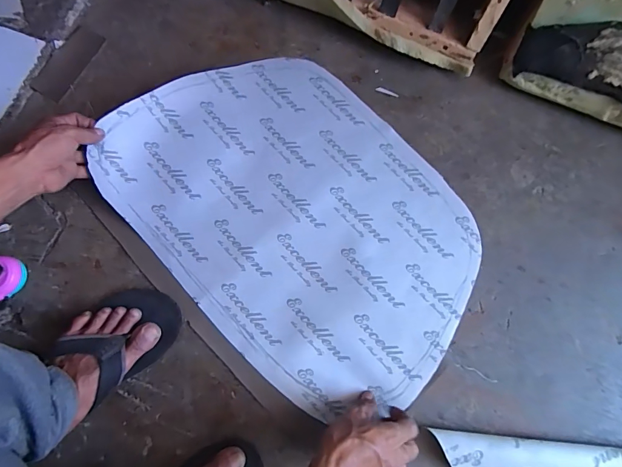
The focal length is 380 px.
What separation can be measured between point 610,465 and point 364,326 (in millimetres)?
346

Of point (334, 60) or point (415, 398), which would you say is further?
point (334, 60)

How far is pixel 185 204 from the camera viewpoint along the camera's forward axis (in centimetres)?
57.3

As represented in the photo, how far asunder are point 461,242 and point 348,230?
0.561 ft

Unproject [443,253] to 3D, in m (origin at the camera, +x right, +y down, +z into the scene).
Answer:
(0.198, 0.030, 0.576)

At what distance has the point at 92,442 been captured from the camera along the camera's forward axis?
1.648 ft

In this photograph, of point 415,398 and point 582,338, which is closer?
point 415,398

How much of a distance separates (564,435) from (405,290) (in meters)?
0.279

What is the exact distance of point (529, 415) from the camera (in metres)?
0.532

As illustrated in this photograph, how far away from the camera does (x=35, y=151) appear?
442 mm

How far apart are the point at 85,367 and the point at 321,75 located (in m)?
0.554

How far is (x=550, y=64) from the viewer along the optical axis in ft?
1.890

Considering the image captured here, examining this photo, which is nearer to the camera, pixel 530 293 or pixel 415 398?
pixel 415 398

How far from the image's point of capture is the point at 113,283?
54.8 cm

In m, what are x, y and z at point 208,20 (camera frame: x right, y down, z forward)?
(-0.180, -0.369, 0.651)

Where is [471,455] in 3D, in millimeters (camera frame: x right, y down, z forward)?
(202, 280, 487)

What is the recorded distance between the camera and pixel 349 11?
1.945 feet

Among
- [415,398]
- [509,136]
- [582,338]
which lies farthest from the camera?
[509,136]

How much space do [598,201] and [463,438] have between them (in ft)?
1.363

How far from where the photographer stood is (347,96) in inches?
24.67

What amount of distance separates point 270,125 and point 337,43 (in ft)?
0.622

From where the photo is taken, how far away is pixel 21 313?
538 mm

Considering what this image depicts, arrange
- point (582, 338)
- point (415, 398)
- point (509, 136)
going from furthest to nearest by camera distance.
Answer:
point (509, 136), point (582, 338), point (415, 398)
